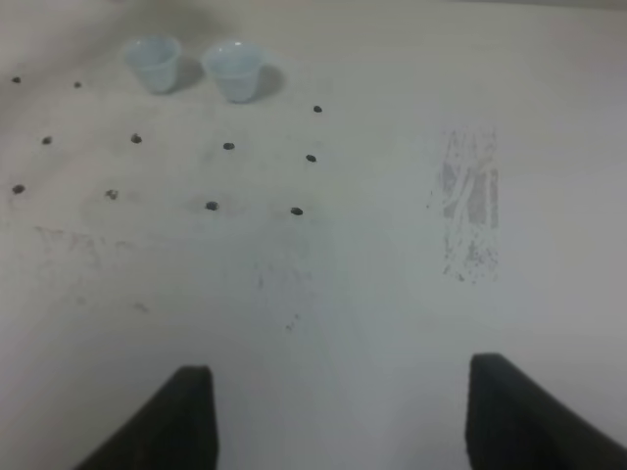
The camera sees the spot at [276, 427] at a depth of 37.4 centimeters.
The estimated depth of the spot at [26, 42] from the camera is 66.2 centimeters.
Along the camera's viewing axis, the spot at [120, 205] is 50.0 centimeters out.
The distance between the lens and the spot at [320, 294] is 43.6 centimeters.
